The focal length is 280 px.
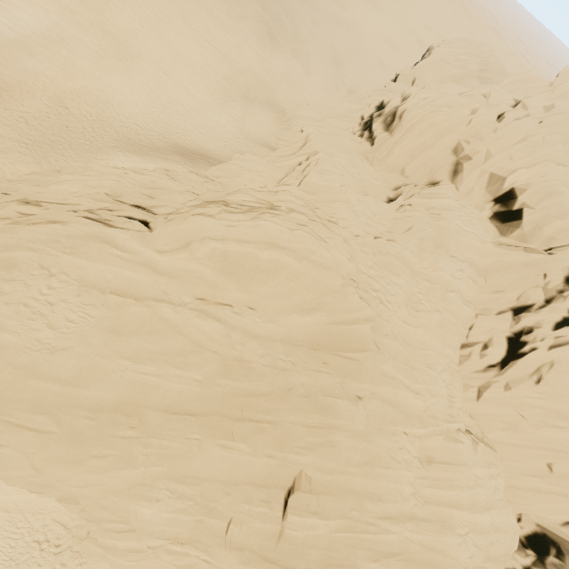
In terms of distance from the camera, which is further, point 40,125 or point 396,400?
point 40,125

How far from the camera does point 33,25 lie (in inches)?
967

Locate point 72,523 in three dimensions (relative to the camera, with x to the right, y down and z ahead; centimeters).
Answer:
(-1260, 1419, 1691)

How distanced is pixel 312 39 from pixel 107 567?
235 ft

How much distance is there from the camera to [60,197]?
1597cm

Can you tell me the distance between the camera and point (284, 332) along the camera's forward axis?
13.5 meters

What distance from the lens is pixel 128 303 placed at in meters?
12.4

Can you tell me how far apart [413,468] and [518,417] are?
7.19 m

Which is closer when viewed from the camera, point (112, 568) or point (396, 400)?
point (396, 400)

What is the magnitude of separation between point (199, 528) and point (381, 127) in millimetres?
32666

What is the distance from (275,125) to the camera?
36125mm

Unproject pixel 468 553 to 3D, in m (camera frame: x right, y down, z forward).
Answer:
(8.14, 11.92, 12.61)

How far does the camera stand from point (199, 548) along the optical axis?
47.2ft

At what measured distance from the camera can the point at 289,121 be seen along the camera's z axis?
36.4m

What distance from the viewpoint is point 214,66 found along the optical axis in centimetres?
3372

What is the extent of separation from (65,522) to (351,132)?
4244 cm

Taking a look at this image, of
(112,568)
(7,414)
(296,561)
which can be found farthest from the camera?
(112,568)

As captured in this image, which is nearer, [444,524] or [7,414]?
[7,414]

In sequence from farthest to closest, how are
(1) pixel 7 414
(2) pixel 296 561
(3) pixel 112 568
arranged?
(3) pixel 112 568, (2) pixel 296 561, (1) pixel 7 414

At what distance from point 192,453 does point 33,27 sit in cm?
3661

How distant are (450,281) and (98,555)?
1040 inches

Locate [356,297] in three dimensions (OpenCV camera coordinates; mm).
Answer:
(3172, 571, 12609)

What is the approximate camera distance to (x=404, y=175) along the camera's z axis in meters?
24.9
